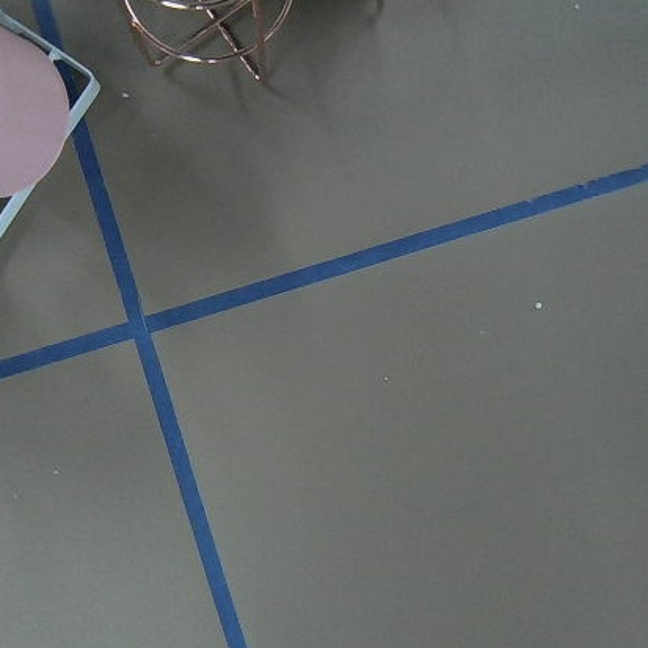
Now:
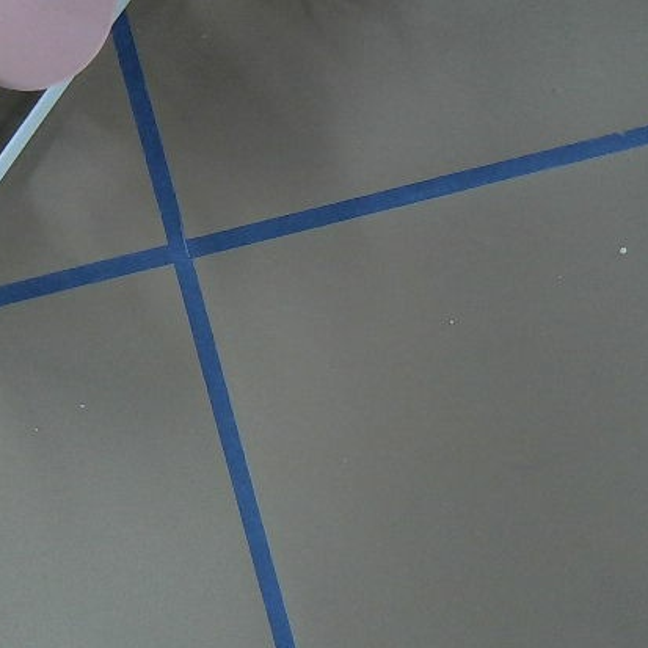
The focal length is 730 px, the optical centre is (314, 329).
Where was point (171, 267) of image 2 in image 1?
[132, 342]
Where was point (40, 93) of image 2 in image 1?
[6, 199]
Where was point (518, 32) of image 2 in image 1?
[431, 117]
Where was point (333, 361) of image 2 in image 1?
[282, 419]
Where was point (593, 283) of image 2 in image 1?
[515, 336]
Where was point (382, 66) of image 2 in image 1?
[311, 154]
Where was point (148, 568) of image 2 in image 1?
[121, 619]
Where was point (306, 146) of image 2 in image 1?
[248, 228]
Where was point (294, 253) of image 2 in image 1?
[241, 323]
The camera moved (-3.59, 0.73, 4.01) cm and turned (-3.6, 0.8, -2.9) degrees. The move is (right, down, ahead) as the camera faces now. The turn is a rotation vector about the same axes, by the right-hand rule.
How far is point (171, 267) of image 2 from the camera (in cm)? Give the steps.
Match in image 1: (132, 342)
Lens distortion: small
With the camera's turn undone = (132, 342) rotated by (3.6, -0.8, 2.9) degrees = (122, 287)
Shift in x = 122 - 171 = -49 px
Pixels from centre = 122 - 314 = -192 px
Depth = (focal length * move right - pixels from centre * move ahead) / shift = (730 * (-3.59) - (-192) * 4.01) / (-49) = (-2620.7 - (-769.92)) / (-49) = -1850.78 / (-49) = 37.8 cm
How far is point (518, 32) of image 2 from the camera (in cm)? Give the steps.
Match in image 1: (431, 117)
Lens distortion: small
With the camera's turn undone = (431, 117) rotated by (3.6, -0.8, 2.9) degrees = (435, 73)
Shift in x = 435 - 518 = -83 px
Pixels from centre = 435 - 314 = 121 px
Depth = (focal length * move right - pixels from centre * move ahead) / shift = (730 * (-3.59) - 121 * 4.01) / (-83) = (-2620.7 - 485.21) / (-83) = -3105.91 / (-83) = 37.4 cm
